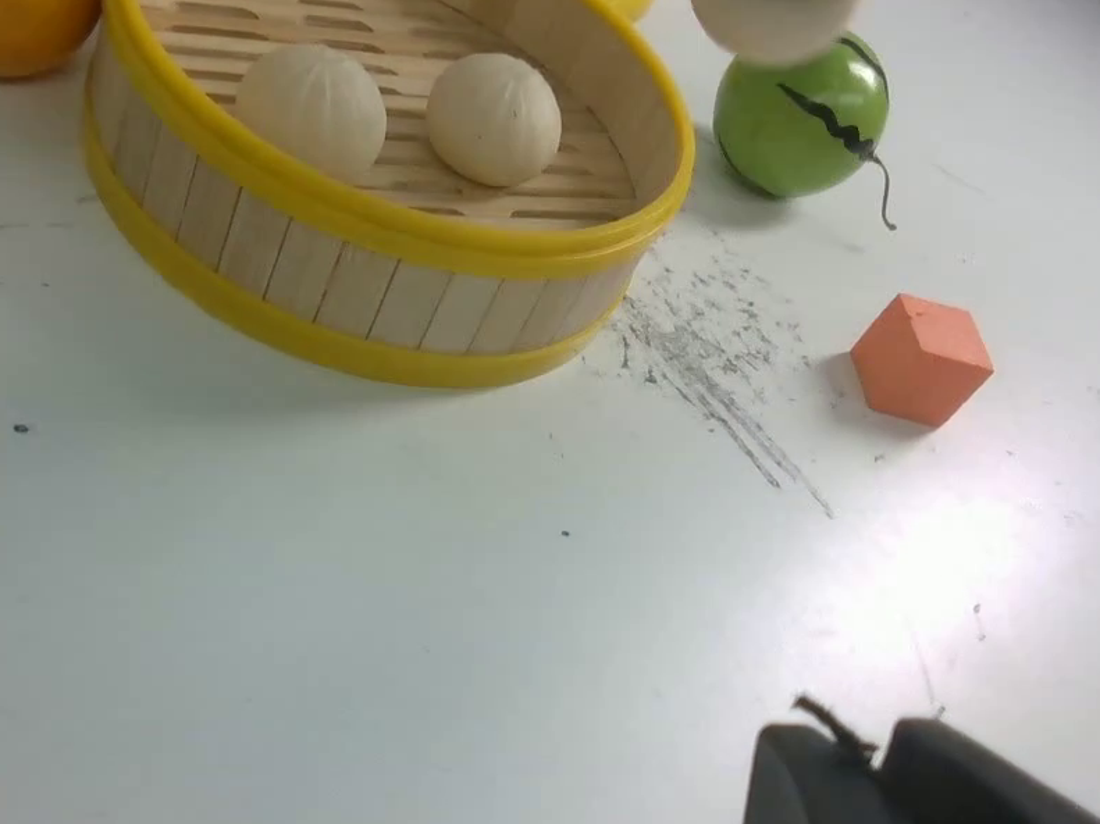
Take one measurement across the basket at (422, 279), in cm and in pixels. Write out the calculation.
Actual size ≈ 21.4 cm
Opposite edges: (96, 186), (686, 186)
Apparent size = 686 - 96 = 590 px
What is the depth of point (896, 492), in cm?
49.5
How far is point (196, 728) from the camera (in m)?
0.336
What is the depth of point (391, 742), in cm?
35.2
